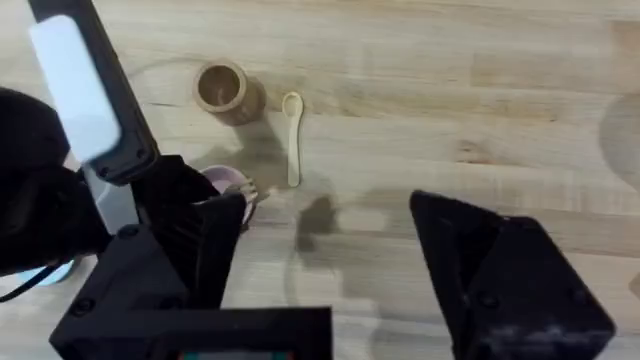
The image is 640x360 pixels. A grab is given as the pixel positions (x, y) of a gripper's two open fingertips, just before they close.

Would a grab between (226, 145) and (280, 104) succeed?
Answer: No

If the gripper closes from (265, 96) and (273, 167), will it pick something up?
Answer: No

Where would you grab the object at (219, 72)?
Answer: [[202, 120], [255, 72]]

